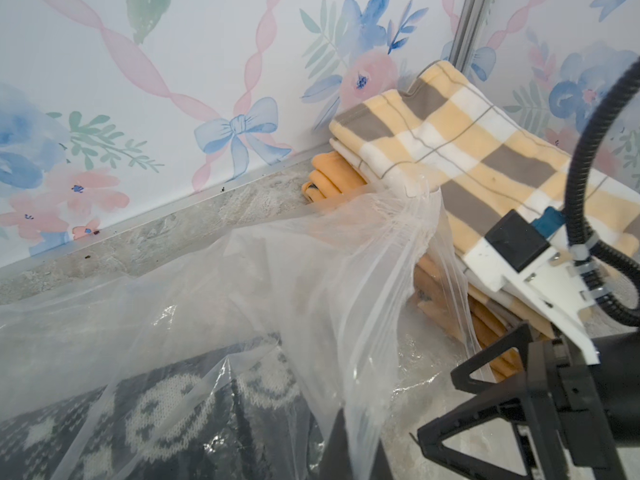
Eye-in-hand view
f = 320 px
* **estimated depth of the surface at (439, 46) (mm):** 667
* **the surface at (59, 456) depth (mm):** 254
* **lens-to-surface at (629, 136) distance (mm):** 484
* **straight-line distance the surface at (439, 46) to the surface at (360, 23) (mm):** 231
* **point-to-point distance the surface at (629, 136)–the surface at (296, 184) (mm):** 571
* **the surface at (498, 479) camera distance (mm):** 173
